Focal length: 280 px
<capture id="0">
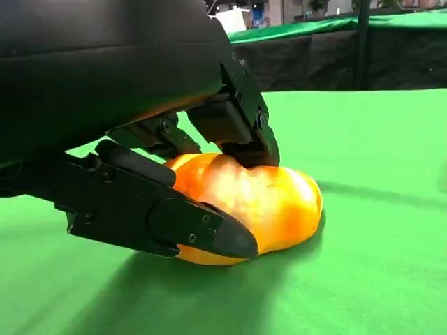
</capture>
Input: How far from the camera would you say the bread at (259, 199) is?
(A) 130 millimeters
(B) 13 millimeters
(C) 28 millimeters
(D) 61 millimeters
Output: A
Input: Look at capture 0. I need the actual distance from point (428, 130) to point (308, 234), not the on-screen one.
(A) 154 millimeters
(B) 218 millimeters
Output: B
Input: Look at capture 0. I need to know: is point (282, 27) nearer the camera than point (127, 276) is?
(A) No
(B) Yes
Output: A
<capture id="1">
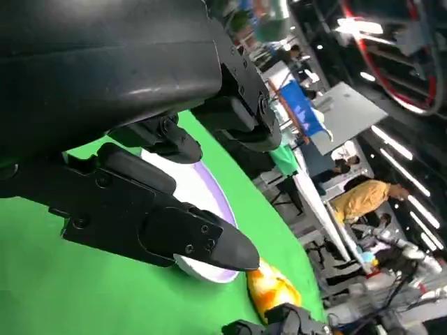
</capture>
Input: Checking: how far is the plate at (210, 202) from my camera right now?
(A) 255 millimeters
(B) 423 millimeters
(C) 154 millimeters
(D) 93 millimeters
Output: B
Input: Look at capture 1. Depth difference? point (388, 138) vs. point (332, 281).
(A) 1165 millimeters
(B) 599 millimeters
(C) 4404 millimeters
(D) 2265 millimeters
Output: D
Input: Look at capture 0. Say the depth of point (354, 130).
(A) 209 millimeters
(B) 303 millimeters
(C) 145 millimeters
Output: B
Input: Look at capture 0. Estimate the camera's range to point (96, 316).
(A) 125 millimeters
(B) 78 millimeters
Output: A
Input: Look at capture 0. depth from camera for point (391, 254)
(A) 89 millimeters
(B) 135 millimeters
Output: B
